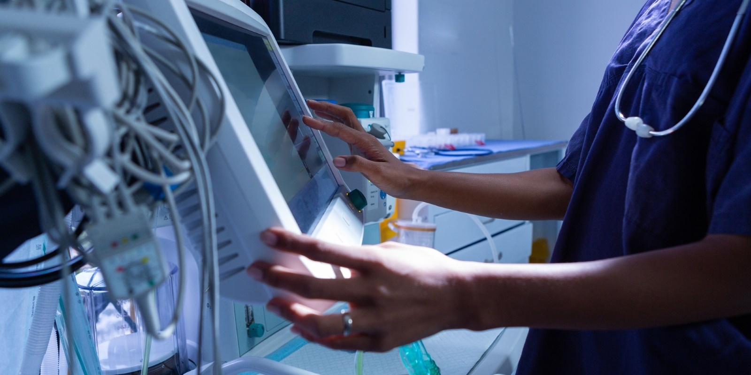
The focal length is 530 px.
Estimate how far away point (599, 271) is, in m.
0.424
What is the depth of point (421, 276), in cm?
39.2
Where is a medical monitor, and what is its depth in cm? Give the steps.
Location: (272, 118)
Edge pixels: (196, 11), (322, 213)
Apparent size = sqrt((322 - 196)^2 + (213 - 11)^2) = 238 px
Real size: about 26.0 cm
Distance from the camera = focal length * real size / apparent size = 530 * 26.0 / 238 = 57.9 cm
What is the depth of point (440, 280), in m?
0.395
